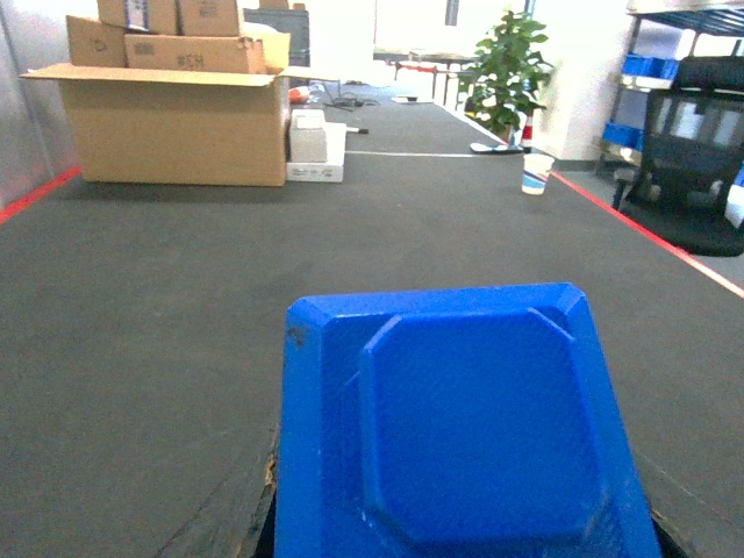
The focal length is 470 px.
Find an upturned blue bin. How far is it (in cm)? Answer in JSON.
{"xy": [460, 424], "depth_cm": 6.5}
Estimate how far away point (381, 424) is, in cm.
6.3
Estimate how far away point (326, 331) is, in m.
0.067
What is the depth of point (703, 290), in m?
0.791
